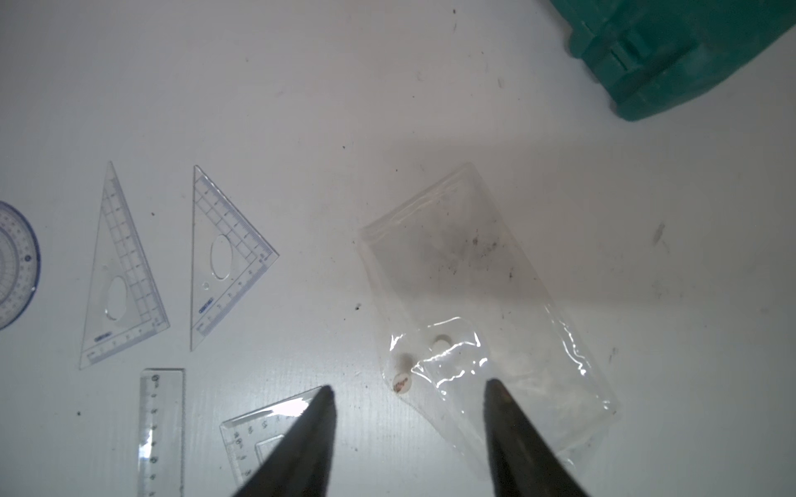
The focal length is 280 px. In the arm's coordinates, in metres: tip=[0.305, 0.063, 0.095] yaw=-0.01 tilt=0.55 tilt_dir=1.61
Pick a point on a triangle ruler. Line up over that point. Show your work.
Triangle ruler: pixel (219, 290)
Going straight down, the gripper lands at: (409, 337)
Error right in the picture ~ -0.129 m
Error up in the picture ~ 0.028 m
Picture right, in the arm's axes = (cos(yaw), sin(yaw)) = (cos(-0.01), sin(-0.01)) = (1.000, -0.010)
Picture up, in the arm's axes = (-sin(yaw), cos(yaw)) = (0.010, 1.000)
Move = error right * picture right + error up * picture up = -0.129 * (1.000, -0.010) + 0.028 * (0.010, 1.000) = (-0.129, 0.029) m
Target = tip + move = (0.305, 0.063) + (-0.129, 0.029) = (0.176, 0.092) m
Length of the move = sqrt((-0.129)**2 + 0.029**2) = 0.132 m
Lined up already (within 0.02 m)? 0.132 >= 0.02, so no
